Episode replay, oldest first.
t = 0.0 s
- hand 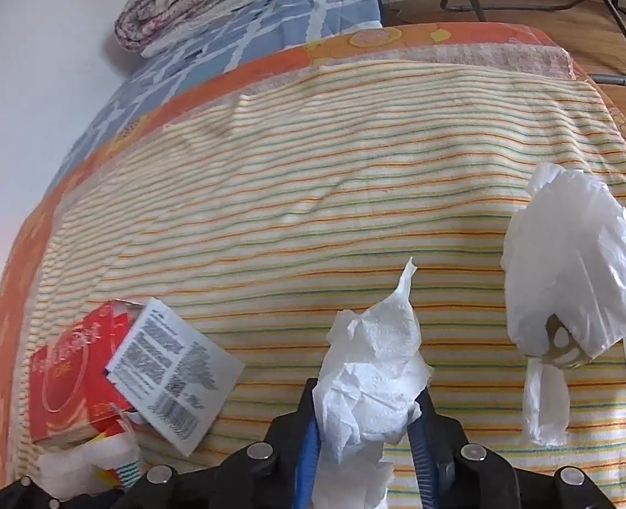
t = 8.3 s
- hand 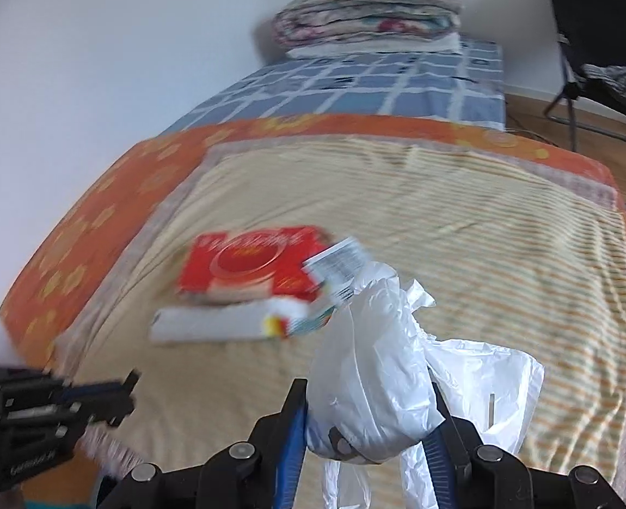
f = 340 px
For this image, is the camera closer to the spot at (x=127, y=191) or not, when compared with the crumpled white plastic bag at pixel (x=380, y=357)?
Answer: no
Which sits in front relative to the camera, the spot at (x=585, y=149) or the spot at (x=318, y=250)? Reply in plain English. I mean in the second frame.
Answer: The spot at (x=318, y=250) is closest.
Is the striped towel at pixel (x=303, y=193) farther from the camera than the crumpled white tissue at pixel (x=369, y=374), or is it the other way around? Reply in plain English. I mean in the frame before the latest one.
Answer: The striped towel.
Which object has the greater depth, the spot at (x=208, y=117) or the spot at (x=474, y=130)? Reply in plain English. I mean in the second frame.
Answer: I think the spot at (x=208, y=117).
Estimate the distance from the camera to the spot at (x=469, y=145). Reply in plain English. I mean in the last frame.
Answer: Approximately 47 cm.
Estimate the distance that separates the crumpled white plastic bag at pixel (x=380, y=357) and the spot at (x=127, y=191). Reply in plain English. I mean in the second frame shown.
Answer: 72 cm or so.
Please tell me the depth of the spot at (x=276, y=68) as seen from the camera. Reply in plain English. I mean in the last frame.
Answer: 124 cm from the camera.
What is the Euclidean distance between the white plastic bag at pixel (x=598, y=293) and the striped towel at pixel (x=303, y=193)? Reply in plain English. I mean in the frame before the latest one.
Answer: About 17 cm, straight-line.
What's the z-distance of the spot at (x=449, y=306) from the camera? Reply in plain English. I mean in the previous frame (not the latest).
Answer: The depth is 14 cm.
